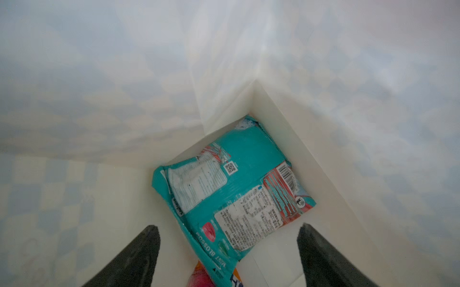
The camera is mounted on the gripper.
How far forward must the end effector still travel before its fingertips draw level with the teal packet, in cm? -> 8.7
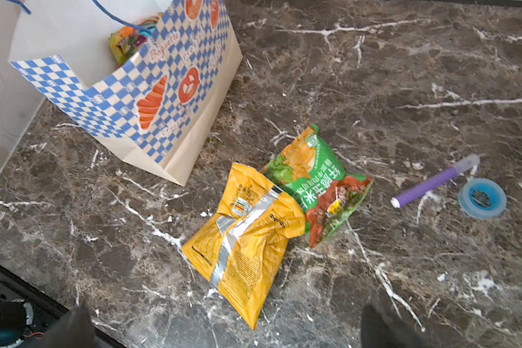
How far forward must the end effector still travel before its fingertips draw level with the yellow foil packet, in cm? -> 26.4
